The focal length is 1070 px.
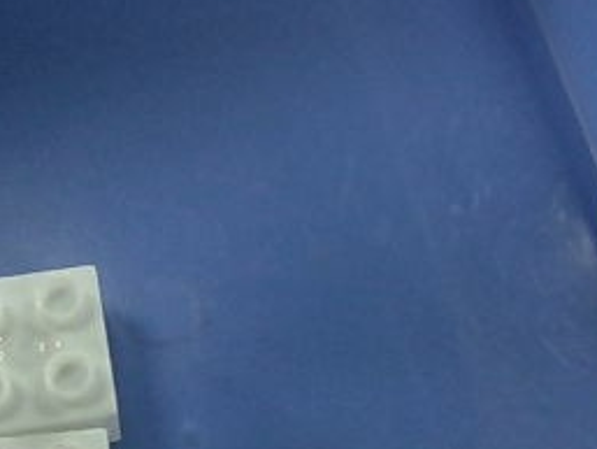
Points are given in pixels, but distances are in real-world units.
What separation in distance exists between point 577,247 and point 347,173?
55 millimetres

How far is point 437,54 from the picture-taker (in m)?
0.271

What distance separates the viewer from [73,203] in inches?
9.51

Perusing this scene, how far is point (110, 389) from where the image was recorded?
20.4 centimetres

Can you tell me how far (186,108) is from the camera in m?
0.256

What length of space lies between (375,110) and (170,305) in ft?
0.230

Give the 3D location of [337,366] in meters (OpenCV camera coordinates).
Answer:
(0.009, 0.031, 0.230)

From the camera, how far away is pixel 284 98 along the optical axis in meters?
0.260

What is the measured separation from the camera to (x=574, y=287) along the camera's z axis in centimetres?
24.5

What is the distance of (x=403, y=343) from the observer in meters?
0.235

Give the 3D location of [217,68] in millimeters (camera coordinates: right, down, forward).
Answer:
(-20, -37, 262)

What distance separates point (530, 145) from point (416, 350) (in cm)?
6.1

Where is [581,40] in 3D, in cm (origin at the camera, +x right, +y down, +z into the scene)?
(6.8, -4.4, 26.9)

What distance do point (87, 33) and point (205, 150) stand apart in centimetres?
4.3

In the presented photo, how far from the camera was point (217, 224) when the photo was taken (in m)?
0.243

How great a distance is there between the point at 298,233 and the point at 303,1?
6.5 centimetres

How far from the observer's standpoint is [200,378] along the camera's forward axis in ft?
0.742
